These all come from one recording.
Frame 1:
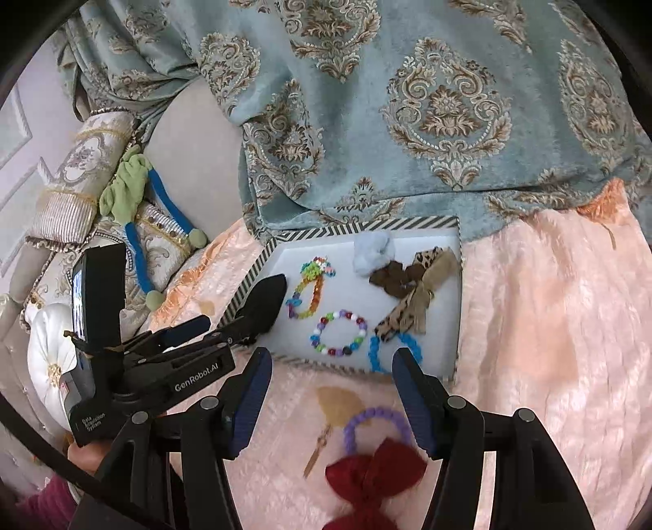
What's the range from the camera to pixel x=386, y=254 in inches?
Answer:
13 inches
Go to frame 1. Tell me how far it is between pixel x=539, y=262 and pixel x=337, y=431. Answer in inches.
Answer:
12 inches
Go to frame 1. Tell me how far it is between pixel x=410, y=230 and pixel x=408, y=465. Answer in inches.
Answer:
12 inches
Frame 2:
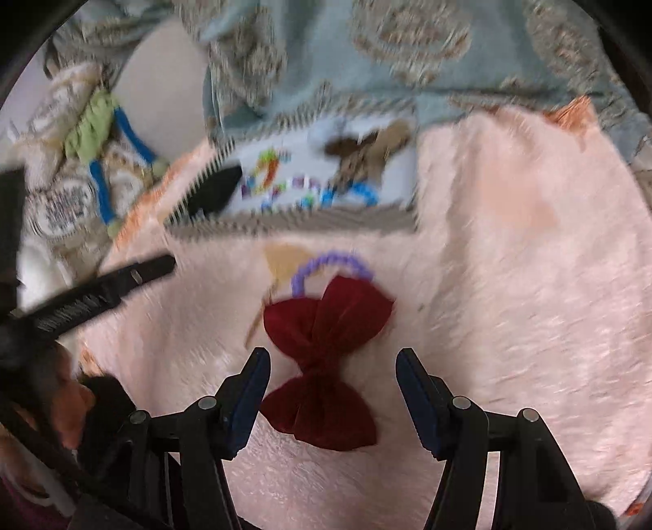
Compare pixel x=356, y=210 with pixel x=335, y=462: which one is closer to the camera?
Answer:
pixel x=335, y=462
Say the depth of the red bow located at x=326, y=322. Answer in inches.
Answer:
6 inches
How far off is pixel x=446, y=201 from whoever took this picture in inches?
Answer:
8 inches
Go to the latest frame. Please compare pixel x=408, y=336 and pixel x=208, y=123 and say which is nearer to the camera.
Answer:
pixel x=408, y=336
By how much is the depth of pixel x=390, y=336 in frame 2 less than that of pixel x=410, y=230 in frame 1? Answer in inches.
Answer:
7 inches
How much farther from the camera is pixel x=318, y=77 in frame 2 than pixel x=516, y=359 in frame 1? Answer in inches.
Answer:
6 inches
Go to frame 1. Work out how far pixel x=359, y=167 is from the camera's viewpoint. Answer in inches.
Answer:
16 inches
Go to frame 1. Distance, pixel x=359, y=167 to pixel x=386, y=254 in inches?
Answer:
8 inches
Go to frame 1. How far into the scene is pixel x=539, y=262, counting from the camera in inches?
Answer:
9 inches
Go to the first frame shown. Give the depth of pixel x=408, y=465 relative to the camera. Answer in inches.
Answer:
6 inches
